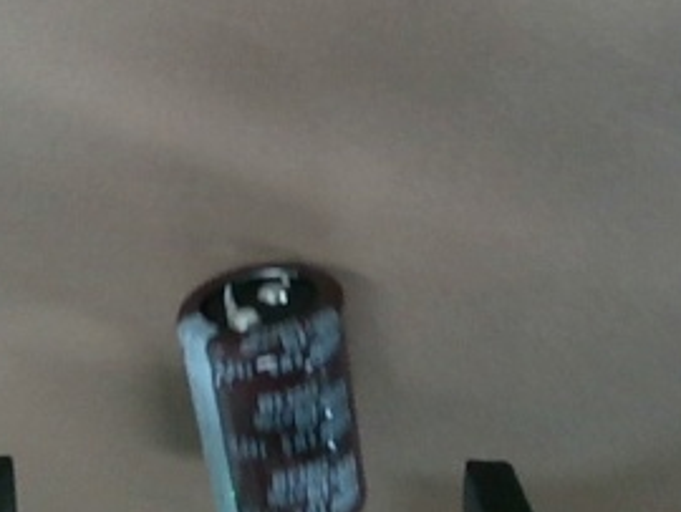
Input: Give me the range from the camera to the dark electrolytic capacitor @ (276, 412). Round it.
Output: Somewhere near 18 centimetres.
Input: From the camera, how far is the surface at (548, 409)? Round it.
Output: It's roughly 21 centimetres from the lens.
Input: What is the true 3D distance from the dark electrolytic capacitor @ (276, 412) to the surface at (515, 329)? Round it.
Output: I get 5 centimetres.
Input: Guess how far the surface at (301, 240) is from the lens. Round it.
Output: 19 centimetres or so.
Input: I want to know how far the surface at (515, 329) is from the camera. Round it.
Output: Estimated at 20 centimetres.
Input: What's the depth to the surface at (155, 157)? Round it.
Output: Maybe 18 centimetres.
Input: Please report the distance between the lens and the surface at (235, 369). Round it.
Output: Maybe 17 centimetres.
